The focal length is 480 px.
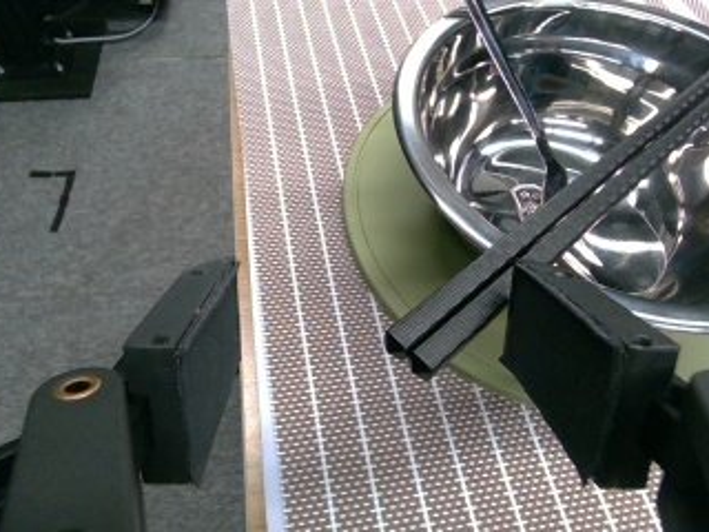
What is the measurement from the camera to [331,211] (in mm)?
187

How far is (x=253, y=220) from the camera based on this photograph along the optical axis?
0.182 metres

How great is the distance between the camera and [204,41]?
130.8 cm

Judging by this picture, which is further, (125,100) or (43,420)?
(125,100)

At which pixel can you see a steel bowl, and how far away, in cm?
[687, 218], 17.5 cm

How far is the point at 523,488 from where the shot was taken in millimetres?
140

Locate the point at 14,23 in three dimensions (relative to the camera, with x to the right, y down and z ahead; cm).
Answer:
(-81.7, -58.3, 110.9)

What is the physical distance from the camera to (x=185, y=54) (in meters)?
1.274

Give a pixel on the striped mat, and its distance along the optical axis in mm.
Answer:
[351, 442], 143 mm

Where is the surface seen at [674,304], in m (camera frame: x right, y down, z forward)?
(0.075, 0.009, 0.116)

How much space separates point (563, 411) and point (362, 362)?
82mm

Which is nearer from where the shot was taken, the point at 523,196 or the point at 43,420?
the point at 43,420

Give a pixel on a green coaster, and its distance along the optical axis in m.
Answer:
(384, 209), 0.181 m

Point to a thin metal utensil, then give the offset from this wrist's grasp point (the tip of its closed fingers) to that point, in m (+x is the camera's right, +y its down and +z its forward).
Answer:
(510, 85), offset (0.051, -0.072, 0.059)

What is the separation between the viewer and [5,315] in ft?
2.815

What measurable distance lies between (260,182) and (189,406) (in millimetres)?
133

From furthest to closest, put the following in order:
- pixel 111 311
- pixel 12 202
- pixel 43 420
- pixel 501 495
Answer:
pixel 12 202 → pixel 111 311 → pixel 501 495 → pixel 43 420

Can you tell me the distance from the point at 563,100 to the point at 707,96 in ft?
0.162

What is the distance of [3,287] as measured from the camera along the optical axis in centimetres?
88.8

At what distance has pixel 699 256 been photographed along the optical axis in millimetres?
164
